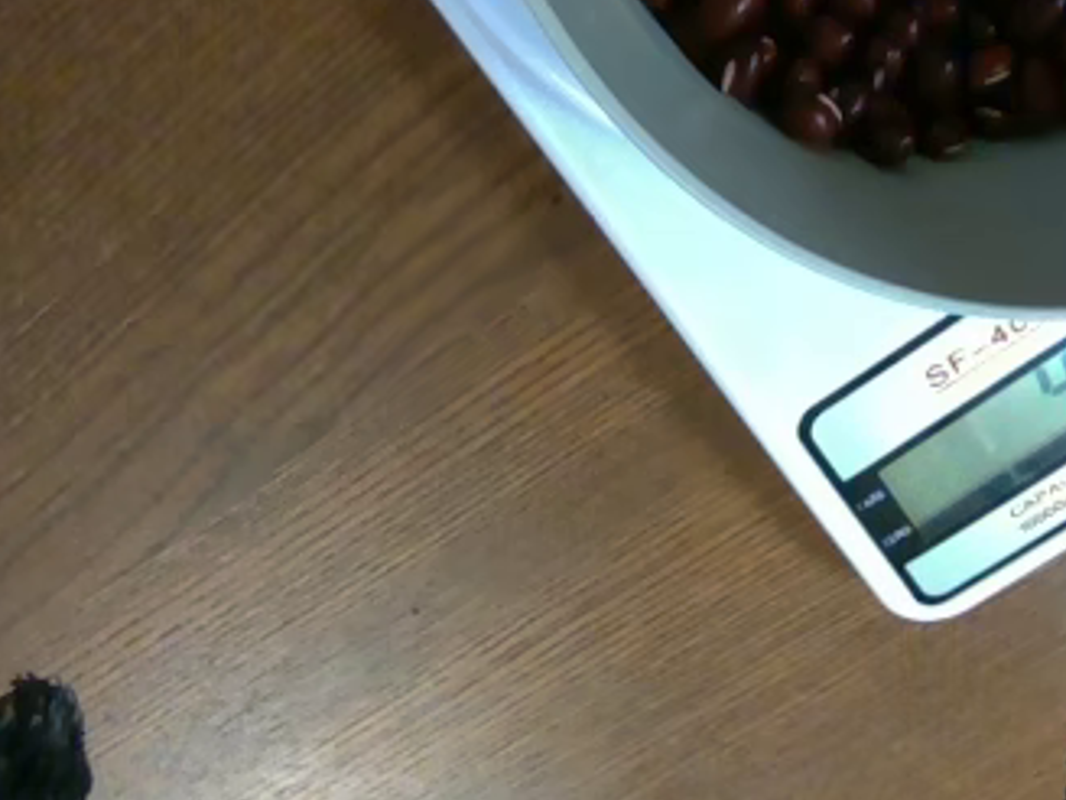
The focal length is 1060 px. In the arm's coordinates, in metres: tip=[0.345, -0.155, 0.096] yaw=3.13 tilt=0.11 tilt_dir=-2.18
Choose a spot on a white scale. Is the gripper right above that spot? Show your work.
White scale: at (966, 434)
Going straight down, the gripper lands at: (559, 362)
Error right in the image ≈ 0.071 m
Error up in the image ≈ -0.007 m
Image right, in the arm's axes = (cos(yaw), sin(yaw)) = (cos(3.13), sin(3.13)) = (-1.000, 0.012)
Image up, in the arm's axes = (-sin(yaw), cos(yaw)) = (-0.012, -1.000)
Move = error right × image right + error up × image up = 0.071 × (-1.000, 0.012) + (-0.007) × (-0.012, -1.000) = (-0.071, 0.008) m
New position = tip + move = (0.345, -0.155) + (-0.071, 0.008) = (0.274, -0.147) m
Length of the move = √((-0.071)² + 0.008²) = 0.071 m
Lined up (within 0.02 m)? 0.071 ≥ 0.02, so no
